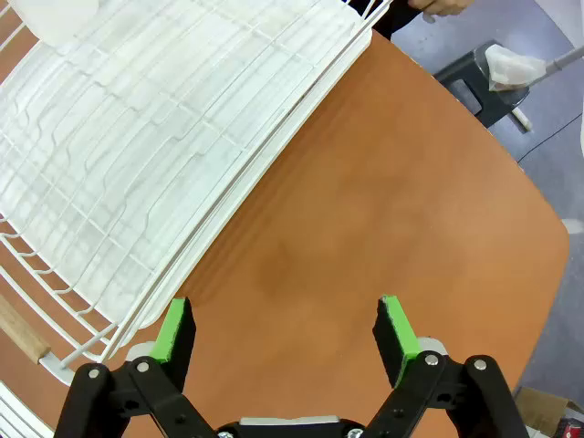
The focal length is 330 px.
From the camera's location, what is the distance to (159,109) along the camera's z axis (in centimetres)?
29.6

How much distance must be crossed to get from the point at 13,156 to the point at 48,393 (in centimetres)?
25.6

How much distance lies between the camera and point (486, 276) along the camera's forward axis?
33.2 cm

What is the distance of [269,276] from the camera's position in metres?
0.294

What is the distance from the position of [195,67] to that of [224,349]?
282 millimetres

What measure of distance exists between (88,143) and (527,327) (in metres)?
0.556

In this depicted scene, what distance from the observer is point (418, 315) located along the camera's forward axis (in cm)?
31.3

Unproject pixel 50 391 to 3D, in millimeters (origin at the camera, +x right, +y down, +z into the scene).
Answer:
(-250, 171, 243)

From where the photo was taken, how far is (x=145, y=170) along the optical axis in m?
0.287

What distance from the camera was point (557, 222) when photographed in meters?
0.366

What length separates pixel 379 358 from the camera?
30.0 centimetres

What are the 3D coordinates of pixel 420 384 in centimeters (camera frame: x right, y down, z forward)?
(3.7, 4.6, 8.4)

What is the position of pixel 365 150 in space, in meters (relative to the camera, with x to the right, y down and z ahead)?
(0.073, -0.076, 0.322)

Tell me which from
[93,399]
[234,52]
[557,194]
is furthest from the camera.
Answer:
[557,194]

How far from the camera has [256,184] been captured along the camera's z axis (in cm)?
30.0

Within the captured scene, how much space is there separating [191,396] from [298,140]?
264 mm

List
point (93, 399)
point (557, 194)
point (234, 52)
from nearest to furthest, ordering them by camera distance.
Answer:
point (93, 399), point (234, 52), point (557, 194)

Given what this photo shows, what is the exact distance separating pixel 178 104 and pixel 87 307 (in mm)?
216

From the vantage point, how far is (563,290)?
1233 mm

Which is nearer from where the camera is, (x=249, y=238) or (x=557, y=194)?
(x=249, y=238)

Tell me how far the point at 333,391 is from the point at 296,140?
245 millimetres

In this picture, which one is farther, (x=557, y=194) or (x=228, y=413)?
(x=557, y=194)
